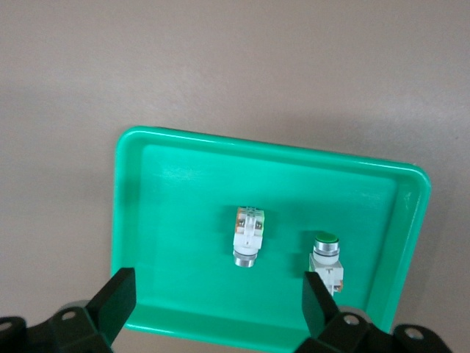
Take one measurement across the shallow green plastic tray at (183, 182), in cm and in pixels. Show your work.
Real size ≈ 33.5 cm
Edges: (113, 225), (408, 267)
Apparent size = sqrt((408 - 113)^2 + (267 - 225)^2) = 298 px
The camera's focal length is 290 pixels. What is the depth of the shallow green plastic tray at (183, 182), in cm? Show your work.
Distance = focal length * real size / apparent size = 290 * 33.5 / 298 = 32.6 cm
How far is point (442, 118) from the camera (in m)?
0.304
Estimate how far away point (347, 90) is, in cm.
30.2
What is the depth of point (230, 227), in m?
0.343
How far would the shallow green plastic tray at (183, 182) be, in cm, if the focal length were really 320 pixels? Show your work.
Distance = focal length * real size / apparent size = 320 * 33.5 / 298 = 36.0 cm
